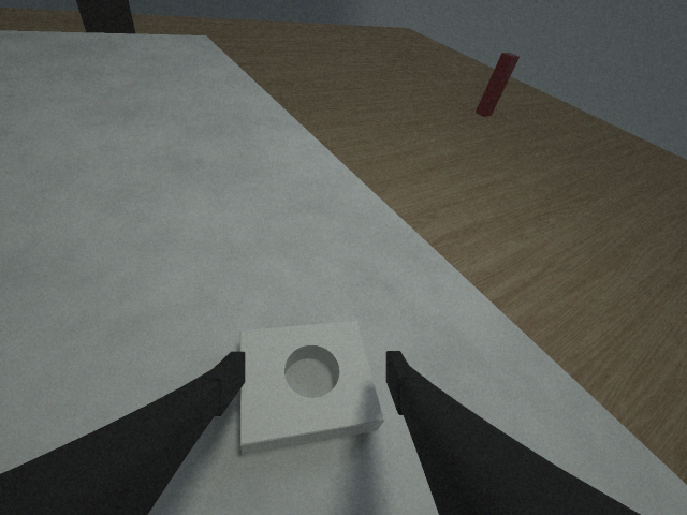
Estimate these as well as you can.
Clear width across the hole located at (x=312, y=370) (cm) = 3
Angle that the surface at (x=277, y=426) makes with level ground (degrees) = 0
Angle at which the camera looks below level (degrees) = 45
